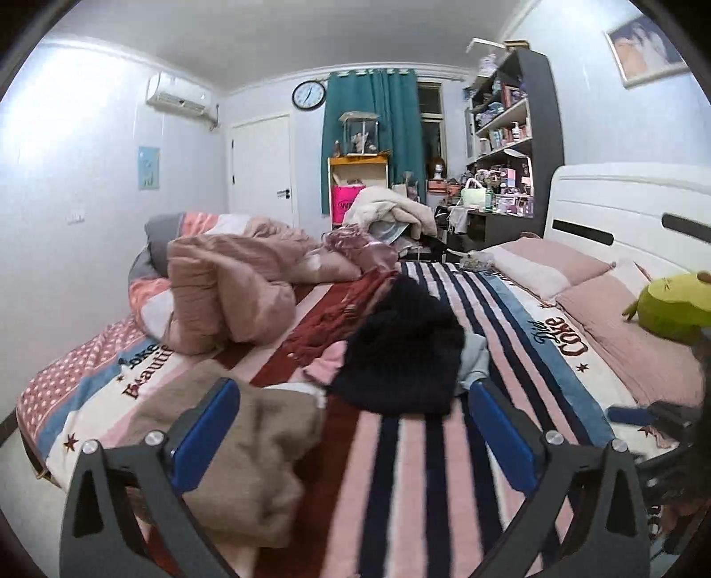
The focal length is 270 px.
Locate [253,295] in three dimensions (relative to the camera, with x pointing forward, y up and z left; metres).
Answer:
(0.584, 0.012, 0.227)

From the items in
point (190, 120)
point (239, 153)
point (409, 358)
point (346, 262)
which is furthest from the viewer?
point (239, 153)

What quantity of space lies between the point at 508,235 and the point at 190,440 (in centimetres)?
172.3

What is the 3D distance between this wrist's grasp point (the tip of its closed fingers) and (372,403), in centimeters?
32.7

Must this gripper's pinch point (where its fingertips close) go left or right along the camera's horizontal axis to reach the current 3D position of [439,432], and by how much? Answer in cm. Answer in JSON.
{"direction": "right", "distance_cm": 13.1}

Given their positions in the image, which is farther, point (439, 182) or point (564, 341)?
point (439, 182)

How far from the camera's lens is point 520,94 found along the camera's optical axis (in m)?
1.220

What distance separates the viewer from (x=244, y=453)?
0.217 m

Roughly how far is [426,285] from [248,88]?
11.564ft

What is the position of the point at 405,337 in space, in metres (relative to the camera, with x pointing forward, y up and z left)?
(0.462, -0.064, -0.089)

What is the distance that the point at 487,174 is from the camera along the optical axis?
197.7 cm

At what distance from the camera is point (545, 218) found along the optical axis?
4.344ft

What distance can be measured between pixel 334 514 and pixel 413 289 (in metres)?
0.370

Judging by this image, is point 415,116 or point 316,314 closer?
point 316,314

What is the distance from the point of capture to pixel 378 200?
5.870 ft

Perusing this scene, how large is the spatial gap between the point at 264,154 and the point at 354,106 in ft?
4.103

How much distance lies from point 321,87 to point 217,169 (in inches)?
63.73

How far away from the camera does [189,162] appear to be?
229.3 centimetres

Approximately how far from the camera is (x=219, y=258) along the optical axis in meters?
0.480

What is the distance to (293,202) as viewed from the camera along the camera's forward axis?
3073 mm

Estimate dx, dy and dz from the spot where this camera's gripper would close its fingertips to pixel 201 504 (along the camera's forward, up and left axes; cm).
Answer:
(2.1, -13.5, 12.7)

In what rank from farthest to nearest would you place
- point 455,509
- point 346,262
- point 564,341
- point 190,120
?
point 190,120, point 346,262, point 564,341, point 455,509

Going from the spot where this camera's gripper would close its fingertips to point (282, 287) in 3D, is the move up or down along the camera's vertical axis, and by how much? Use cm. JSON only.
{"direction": "up", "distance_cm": 7.1}

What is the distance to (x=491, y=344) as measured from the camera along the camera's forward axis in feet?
2.039

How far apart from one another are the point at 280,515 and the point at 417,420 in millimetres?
273

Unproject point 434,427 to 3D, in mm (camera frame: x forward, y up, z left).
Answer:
(381, -200, -126)

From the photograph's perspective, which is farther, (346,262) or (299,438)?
(346,262)
